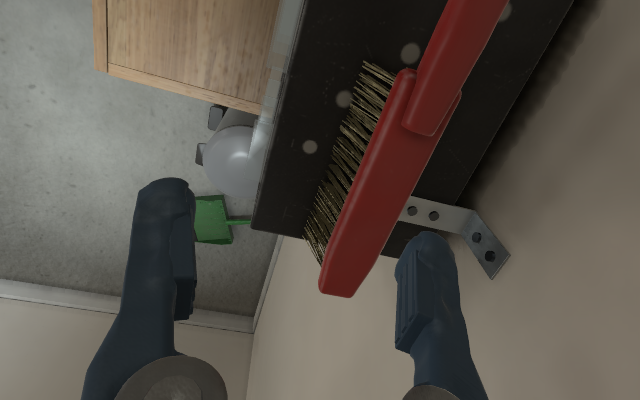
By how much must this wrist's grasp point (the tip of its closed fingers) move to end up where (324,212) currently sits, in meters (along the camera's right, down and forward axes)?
(0.009, -0.001, 0.145)

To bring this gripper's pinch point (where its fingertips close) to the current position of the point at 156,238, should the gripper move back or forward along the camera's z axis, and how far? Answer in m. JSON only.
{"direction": "back", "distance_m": 0.034}

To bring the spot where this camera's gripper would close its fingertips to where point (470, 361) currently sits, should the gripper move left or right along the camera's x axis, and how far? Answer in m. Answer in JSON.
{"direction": "right", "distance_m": 0.042}

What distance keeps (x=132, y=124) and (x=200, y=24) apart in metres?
1.043

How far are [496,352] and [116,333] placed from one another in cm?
24.8

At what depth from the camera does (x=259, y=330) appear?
1.678 metres

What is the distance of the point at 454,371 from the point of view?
80 millimetres

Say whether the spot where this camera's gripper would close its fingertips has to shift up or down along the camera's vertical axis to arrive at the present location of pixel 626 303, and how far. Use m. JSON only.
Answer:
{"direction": "down", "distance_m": 0.039}

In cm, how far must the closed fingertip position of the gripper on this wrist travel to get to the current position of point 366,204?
9.4

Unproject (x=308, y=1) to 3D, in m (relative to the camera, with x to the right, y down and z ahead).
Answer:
(-0.007, -0.118, 0.205)

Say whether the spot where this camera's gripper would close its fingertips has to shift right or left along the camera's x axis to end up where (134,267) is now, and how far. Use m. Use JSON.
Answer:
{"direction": "left", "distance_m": 0.037}

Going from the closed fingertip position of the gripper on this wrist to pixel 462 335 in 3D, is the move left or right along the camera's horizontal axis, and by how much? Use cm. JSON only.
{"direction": "right", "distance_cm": 4.3}

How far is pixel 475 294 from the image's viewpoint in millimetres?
270

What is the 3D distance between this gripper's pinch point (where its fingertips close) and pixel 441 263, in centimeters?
4.7

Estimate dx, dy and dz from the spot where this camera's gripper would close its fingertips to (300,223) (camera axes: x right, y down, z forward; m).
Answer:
(-0.010, 0.009, 0.167)

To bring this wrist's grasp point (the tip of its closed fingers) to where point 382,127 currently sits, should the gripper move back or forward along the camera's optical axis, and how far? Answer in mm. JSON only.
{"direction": "forward", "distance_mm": 66}

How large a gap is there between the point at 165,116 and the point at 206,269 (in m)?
0.797

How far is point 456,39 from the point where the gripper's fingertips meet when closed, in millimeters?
111

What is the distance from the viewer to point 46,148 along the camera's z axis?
1.378 m

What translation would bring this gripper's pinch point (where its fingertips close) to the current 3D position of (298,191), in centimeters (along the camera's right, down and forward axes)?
(-1.1, -1.7, 15.0)
